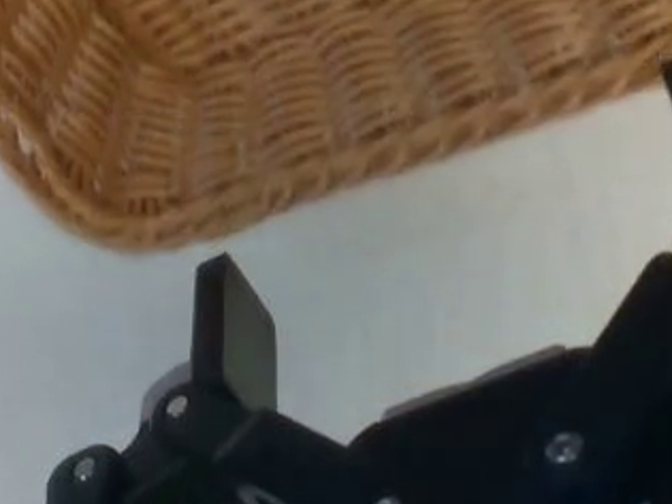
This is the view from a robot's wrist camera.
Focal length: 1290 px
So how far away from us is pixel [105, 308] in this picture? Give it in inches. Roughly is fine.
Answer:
19in
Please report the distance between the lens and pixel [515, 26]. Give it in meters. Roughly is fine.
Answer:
0.37m
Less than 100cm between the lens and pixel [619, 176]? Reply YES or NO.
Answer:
YES
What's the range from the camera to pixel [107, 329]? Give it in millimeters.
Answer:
485mm
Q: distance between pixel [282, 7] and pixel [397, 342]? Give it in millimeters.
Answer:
145mm
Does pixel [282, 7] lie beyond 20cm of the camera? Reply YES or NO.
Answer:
YES
